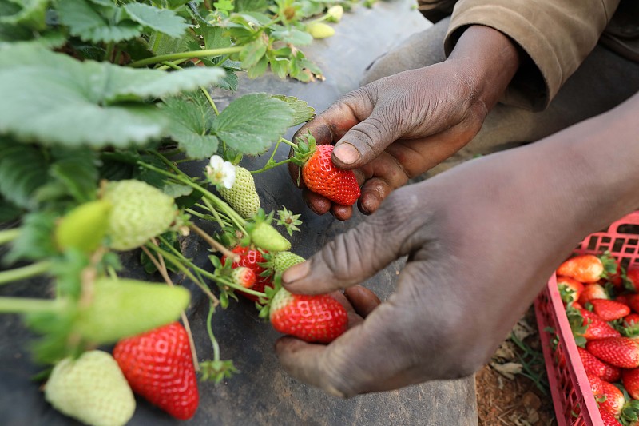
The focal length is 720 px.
The distance separating the strawberry stem seen at (182,314) and the unripe green strawberry seen at (128,308) is roughly 6.4 centimetres.
A grasp on the unripe green strawberry seen at (128,308) requires a jaw opening of about 2.0 centimetres.
The real width of the ripe red strawberry seen at (161,369) is roughly 2.9 centimetres.
At full length, the unripe green strawberry seen at (128,308) measures close to 4.0 centimetres.
In this image, the depth of the unripe green strawberry seen at (128,308) is roughly 24.5 centimetres.
